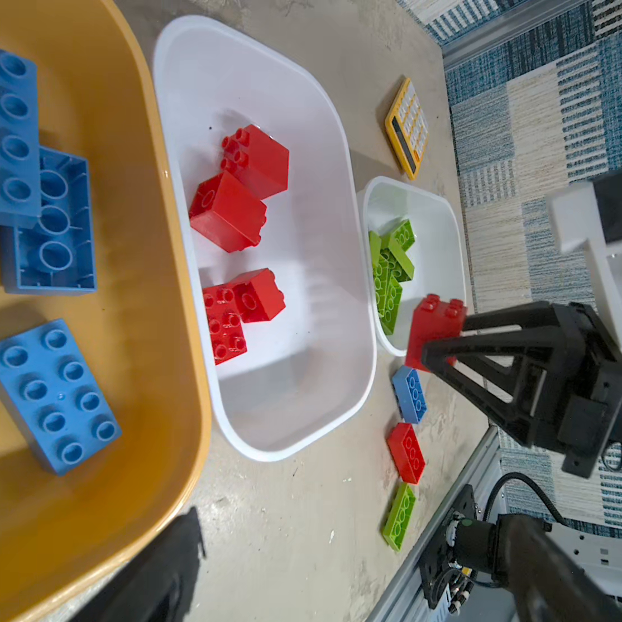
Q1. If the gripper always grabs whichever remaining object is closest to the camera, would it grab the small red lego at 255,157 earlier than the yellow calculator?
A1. Yes

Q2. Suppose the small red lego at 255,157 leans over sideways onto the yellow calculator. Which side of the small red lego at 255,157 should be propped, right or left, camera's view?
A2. Right

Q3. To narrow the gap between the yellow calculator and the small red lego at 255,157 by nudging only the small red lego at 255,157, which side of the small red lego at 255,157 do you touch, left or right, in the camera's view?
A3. Left

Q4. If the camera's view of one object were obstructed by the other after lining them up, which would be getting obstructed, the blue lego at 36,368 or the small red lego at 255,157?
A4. The small red lego

